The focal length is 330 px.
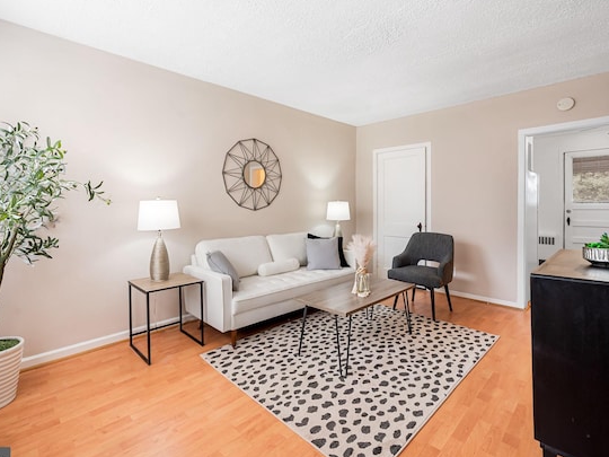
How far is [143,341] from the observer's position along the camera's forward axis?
2.95m

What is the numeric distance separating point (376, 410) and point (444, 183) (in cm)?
330

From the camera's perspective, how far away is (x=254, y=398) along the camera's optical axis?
6.77ft

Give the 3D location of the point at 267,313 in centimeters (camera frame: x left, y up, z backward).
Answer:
(35, -79, -302)

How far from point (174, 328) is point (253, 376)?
1.30m

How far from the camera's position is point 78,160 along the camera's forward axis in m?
2.61

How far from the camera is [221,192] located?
363cm

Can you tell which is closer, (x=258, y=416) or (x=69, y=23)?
(x=258, y=416)

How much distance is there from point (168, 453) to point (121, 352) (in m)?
1.41

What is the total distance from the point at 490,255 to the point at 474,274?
1.03 ft

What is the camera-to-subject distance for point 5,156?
1.94 m

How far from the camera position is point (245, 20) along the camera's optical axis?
2340mm

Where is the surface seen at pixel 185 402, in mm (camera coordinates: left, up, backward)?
(760, -1105, -2033)

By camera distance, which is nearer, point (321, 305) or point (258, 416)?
point (258, 416)

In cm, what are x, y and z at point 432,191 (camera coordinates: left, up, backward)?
(-174, 51, -452)

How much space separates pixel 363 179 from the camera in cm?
532

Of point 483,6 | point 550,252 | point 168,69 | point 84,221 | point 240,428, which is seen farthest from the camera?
point 550,252

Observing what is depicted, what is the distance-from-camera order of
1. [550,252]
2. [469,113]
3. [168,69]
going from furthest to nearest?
[550,252] → [469,113] → [168,69]

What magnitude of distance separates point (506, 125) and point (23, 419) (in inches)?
199

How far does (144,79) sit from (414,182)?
356 centimetres

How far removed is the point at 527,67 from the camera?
319 cm

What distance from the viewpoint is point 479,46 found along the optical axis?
2.76m

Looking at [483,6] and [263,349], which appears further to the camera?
[263,349]
